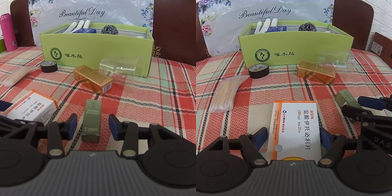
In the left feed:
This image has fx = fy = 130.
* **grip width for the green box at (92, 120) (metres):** 0.02
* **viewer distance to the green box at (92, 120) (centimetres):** 15
